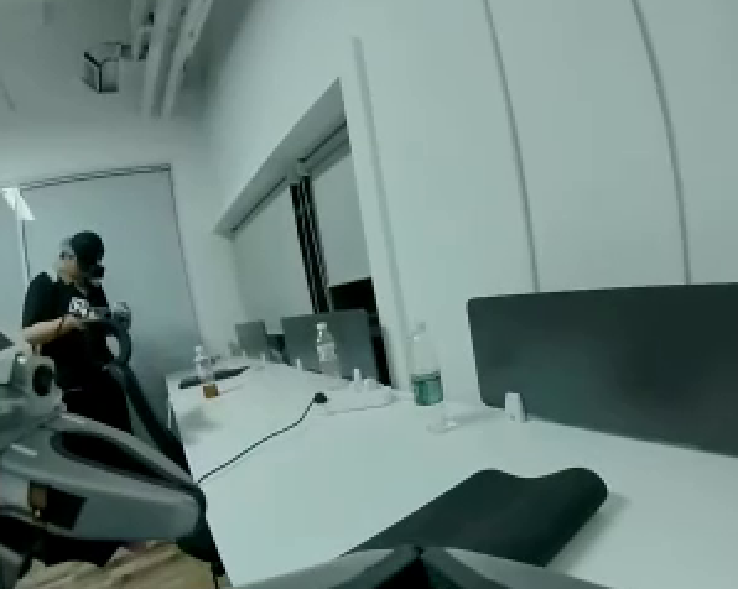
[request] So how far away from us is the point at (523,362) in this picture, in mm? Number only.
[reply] 657
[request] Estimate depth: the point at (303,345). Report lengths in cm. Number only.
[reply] 161.9
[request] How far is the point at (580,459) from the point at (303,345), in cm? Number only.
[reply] 129.4
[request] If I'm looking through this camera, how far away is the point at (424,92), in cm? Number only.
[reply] 94.2
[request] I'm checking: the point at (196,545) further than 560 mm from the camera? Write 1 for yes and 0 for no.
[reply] 1
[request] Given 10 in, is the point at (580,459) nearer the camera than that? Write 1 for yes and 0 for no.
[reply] 0
